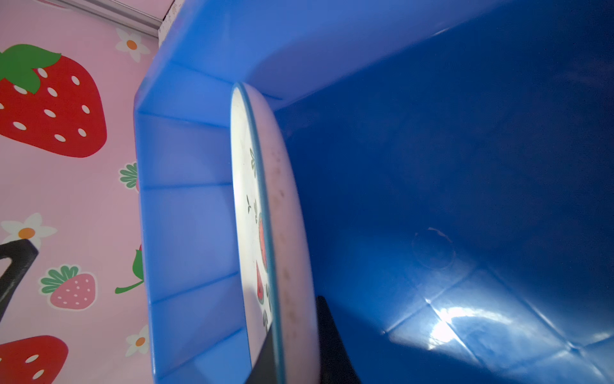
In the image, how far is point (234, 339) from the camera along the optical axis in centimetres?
23.2

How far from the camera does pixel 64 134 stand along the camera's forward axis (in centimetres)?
41.5

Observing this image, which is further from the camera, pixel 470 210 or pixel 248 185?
pixel 248 185

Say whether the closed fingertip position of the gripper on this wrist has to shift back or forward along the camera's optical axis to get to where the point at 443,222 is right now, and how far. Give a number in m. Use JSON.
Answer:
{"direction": "forward", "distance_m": 0.017}

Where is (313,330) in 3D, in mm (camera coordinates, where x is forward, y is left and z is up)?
(60, -3, -38)

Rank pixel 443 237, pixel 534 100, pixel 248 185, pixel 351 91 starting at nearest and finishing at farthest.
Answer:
1. pixel 534 100
2. pixel 443 237
3. pixel 351 91
4. pixel 248 185

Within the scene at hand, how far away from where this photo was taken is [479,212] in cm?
10.1

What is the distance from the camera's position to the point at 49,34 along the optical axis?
398 mm

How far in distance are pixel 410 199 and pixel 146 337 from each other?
0.687m

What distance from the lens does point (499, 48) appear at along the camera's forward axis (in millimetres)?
94

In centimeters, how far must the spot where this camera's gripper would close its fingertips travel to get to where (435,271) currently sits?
7.5

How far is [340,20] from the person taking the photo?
0.309 feet

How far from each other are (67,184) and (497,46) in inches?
25.02

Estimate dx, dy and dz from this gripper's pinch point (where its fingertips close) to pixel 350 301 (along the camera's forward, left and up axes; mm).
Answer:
(60, -34, -26)

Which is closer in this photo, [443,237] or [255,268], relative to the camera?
[443,237]

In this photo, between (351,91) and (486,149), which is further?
(351,91)

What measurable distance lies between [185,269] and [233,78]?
6.78 inches

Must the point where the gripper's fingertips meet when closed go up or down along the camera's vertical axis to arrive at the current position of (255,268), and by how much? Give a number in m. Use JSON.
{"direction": "down", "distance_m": 0.020}

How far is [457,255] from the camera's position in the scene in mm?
108

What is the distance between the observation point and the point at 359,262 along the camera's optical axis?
0.147m

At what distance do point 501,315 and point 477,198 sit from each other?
50 millimetres

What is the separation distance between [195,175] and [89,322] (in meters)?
0.492

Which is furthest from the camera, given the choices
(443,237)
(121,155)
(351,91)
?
(121,155)

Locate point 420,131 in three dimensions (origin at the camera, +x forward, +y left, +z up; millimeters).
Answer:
(117, -64, 28)

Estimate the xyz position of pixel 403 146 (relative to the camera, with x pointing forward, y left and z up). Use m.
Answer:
(0.123, -0.057, 0.022)

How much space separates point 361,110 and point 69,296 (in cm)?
62.8

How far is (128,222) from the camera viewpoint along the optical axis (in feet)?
1.609
